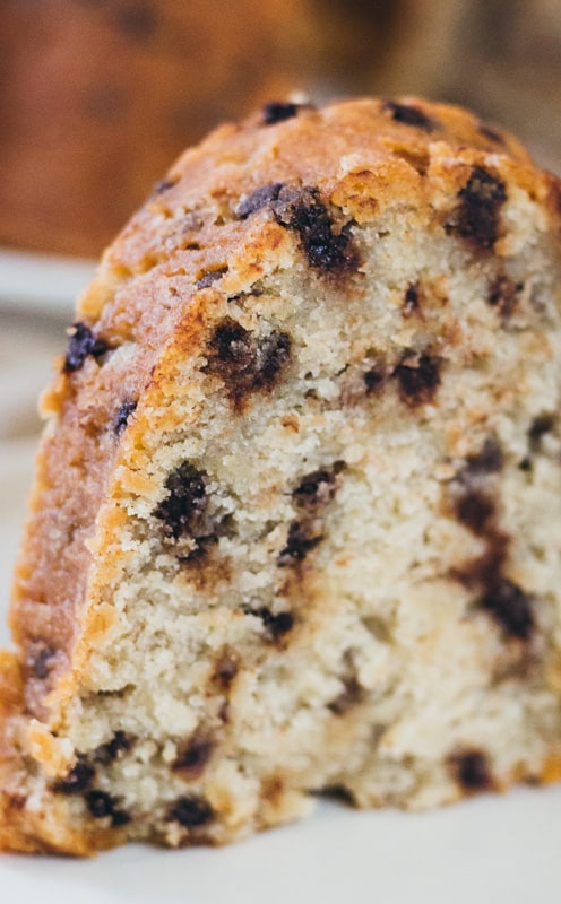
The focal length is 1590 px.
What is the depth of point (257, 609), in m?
0.177
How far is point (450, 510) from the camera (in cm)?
18.5
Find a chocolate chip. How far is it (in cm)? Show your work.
Pixel: (316, 229)
Endpoints: (281, 189), (350, 269)
Size in pixels = sqrt((350 - 281)**2 + (269 - 189)**2) = 106 px
Actual size ~ 1.1 cm
Depth = focal length * actual size / size in pixels = 1590 * 1.1 / 106 = 16.5 cm
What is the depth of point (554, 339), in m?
0.184
